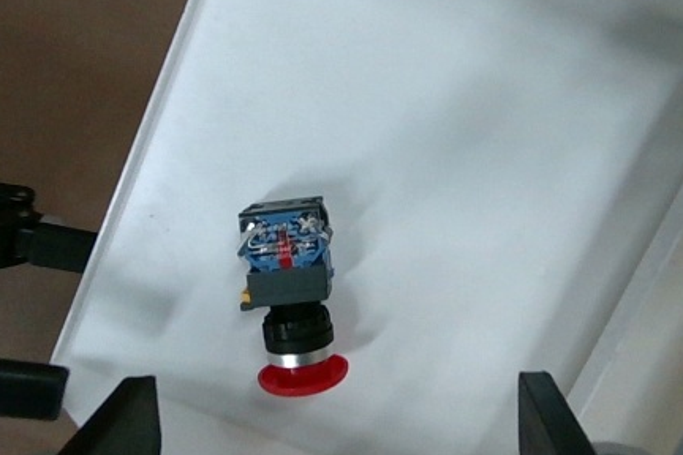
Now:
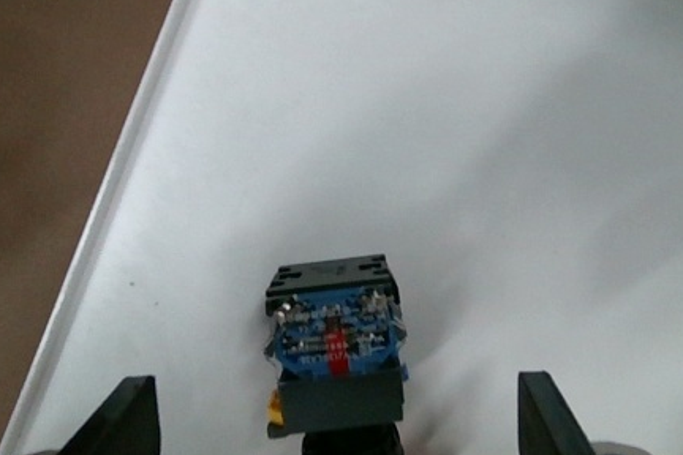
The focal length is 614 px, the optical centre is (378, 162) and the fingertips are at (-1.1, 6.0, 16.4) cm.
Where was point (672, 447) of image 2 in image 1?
[525, 336]
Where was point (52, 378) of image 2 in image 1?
[97, 284]
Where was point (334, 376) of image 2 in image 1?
[283, 269]
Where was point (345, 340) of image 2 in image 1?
[289, 245]
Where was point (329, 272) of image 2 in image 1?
[282, 204]
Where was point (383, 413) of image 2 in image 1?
[315, 294]
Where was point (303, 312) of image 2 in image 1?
[262, 228]
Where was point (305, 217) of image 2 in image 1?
[268, 170]
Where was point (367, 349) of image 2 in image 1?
[304, 252]
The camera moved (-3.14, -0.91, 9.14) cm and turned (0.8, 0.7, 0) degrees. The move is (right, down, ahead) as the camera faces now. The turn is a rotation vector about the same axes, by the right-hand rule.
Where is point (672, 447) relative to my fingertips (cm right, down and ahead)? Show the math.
Match in image 1: (525, 336)
Lens distortion: small
With the camera's turn undone = (525, 336) rotated by (-0.8, -0.7, 0) degrees = (518, 345)
Shift in x = 518 - 672 = -154 px
Pixels from centre = 518 - 378 = 140 px
Depth = (focal length * move right - pixels from centre * move ahead) / shift = (614 * (-3.14) - 140 * 9.14) / (-154) = (-1927.96 - 1279.6) / (-154) = -3207.56 / (-154) = 20.8 cm
Right of the camera ≈ 10.1 cm
Down from the camera ≈ 9.8 cm
Offset = (right, down, depth) - fingertips = (10.1, 9.8, 20.8) - (-1.1, 6.0, 16.4) = (11.2, 3.8, 4.4) cm
Would the fingertips close on that exact spot? no
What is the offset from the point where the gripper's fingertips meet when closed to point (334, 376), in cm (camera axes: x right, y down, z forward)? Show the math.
Match in image 1: (283, 269)
Lens distortion: small
With the camera's turn undone = (283, 269) rotated by (-0.8, -0.7, 0) degrees = (275, 278)
Shift in y = 278 - 376 = -98 px
Pixels from centre = 278 - 162 = 116 px
Depth = (focal length * move down - pixels from centre * move ahead) / shift = (614 * (-0.91) - 116 * 9.14) / (-98) = (-558.74 - 1060.24) / (-98) = -1618.98 / (-98) = 16.5 cm
Right of the camera = (x - centre x) * depth / focal length = (334 - 378) * 16.5 / 614 = -1.2 cm
Down from the camera = (y - centre y) * depth / focal length = (376 - 162) * 16.5 / 614 = 5.8 cm
Offset = (right, down, depth) - fingertips = (-1.2, 5.8, 16.5) - (-1.1, 6.0, 16.4) = (-0.1, -0.2, 0.1) cm
Would the fingertips close on that exact spot? yes
